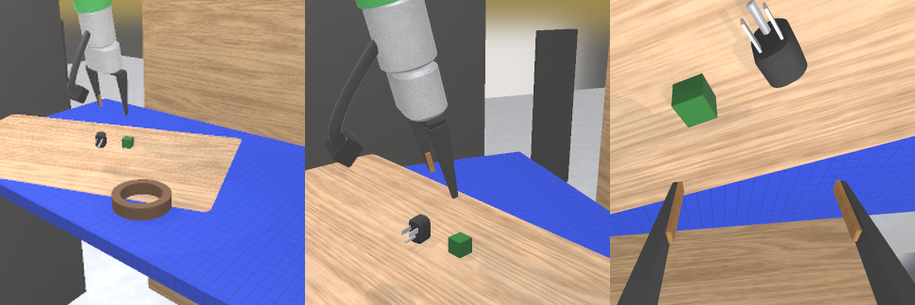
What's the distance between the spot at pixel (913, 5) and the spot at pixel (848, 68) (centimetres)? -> around 4.8 centimetres
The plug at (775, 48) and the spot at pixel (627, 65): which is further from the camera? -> the spot at pixel (627, 65)
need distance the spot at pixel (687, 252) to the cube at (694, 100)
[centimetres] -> around 47.9 centimetres
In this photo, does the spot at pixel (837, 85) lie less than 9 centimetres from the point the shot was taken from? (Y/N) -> N
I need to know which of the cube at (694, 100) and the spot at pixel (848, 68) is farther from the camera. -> the spot at pixel (848, 68)
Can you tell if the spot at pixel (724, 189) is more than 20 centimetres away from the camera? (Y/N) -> Y
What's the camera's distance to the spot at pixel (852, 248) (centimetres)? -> around 61.2 centimetres
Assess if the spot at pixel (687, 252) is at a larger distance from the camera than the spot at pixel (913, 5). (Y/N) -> Y
